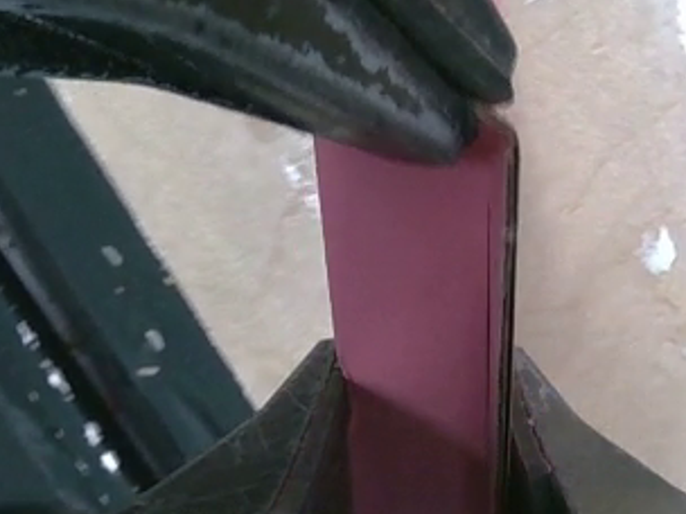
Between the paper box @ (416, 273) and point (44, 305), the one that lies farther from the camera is point (44, 305).
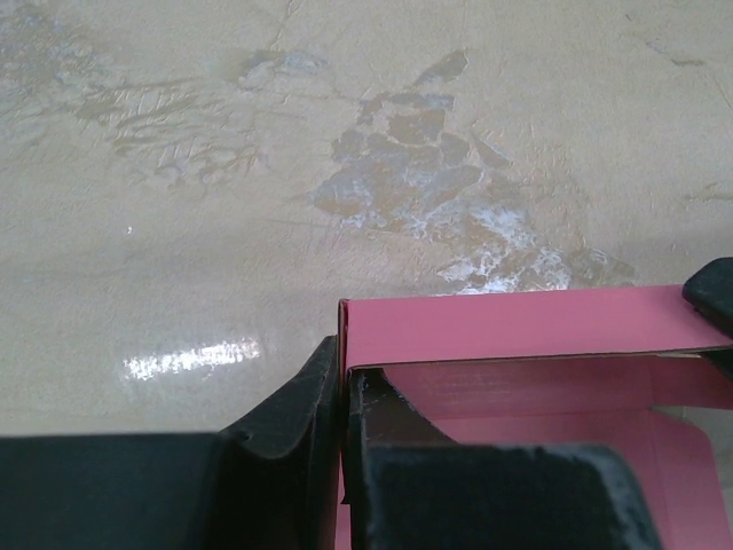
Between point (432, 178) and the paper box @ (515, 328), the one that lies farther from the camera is point (432, 178).
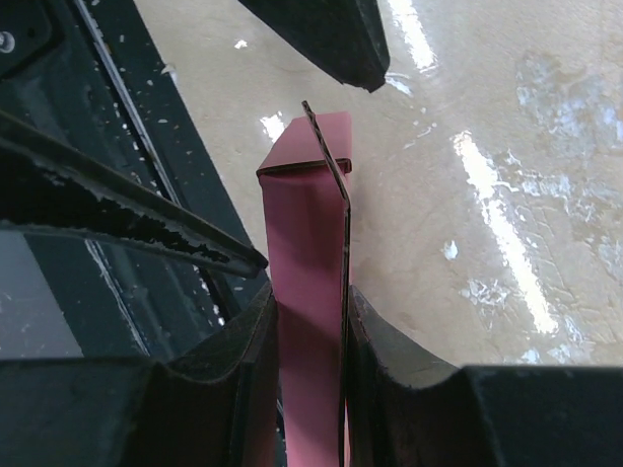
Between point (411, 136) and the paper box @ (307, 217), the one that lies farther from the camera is point (411, 136).
